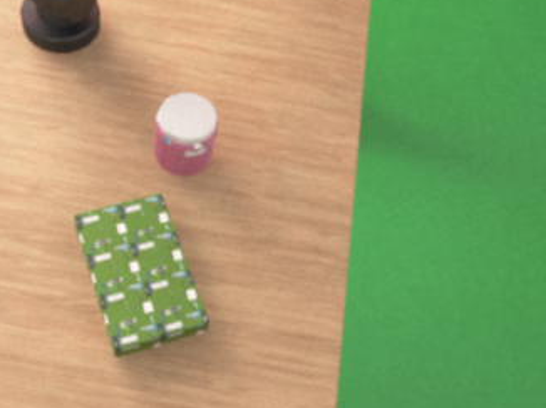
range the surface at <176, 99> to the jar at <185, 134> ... 2.4 in
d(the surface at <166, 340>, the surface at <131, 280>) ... 3.6 in
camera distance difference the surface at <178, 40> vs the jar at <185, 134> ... 8.2 in
